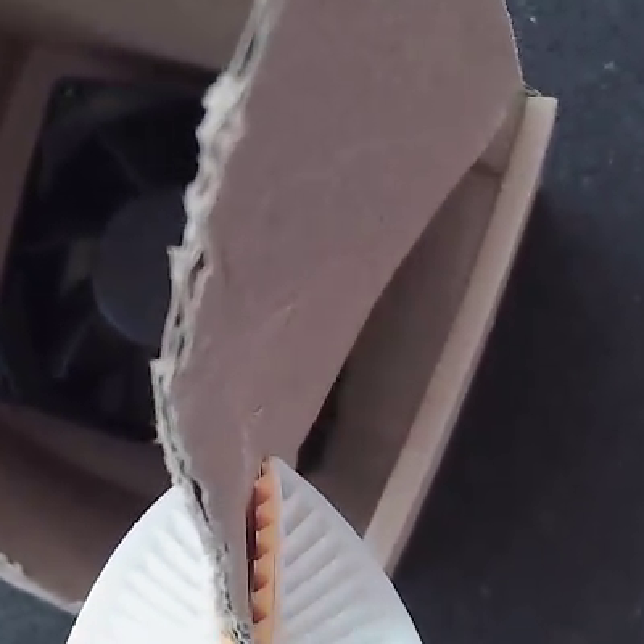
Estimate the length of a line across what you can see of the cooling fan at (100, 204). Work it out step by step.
Actual size: about 9.3 cm
Edges: (67, 415), (120, 85)
Apparent size = sqrt((120 - 67)^2 + (415 - 85)^2) = 334 px
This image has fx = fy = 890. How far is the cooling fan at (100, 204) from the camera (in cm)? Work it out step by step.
Distance = focal length * actual size / apparent size = 890 * 9.3 / 334 = 24.8 cm
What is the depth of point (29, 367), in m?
0.242
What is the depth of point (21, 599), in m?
0.284
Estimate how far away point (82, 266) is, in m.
0.241
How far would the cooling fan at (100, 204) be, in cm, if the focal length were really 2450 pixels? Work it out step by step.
Distance = focal length * actual size / apparent size = 2450 * 9.3 / 334 = 68.2 cm
